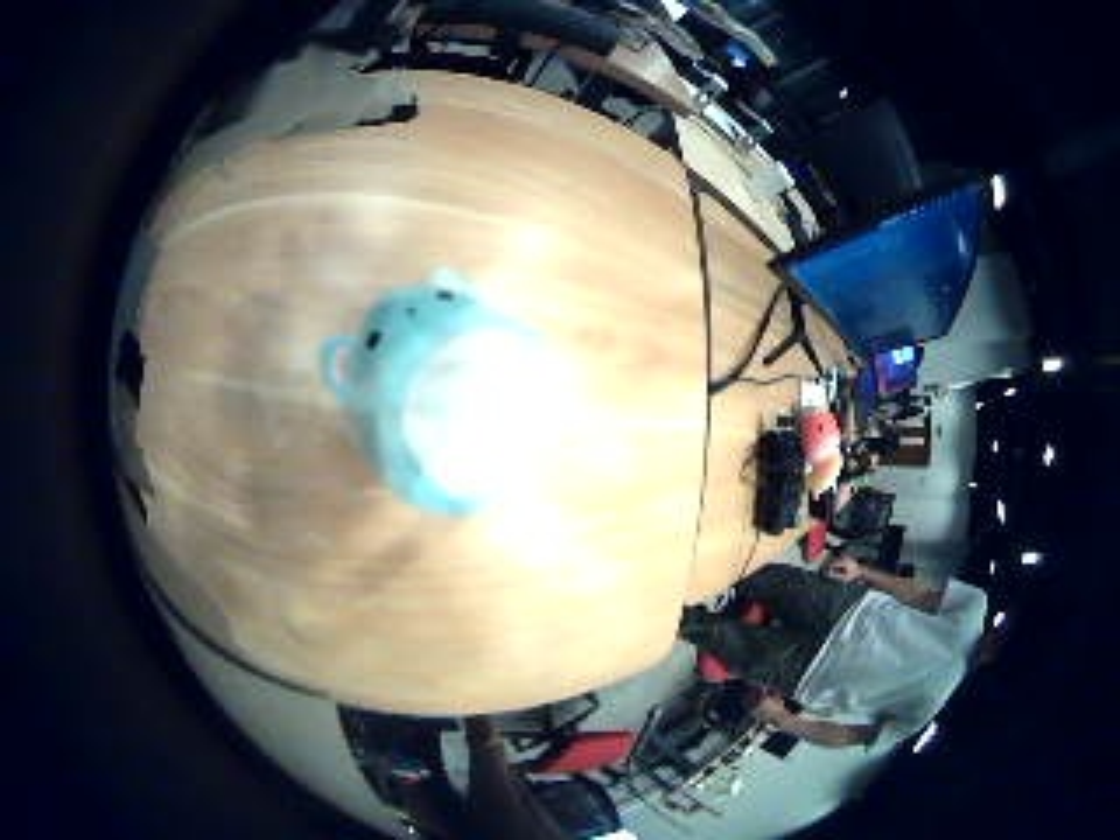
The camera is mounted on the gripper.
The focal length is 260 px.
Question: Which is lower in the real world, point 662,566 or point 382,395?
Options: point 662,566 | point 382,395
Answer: point 662,566

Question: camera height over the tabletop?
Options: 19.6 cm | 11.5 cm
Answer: 19.6 cm

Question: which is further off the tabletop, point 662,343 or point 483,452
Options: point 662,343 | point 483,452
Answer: point 483,452

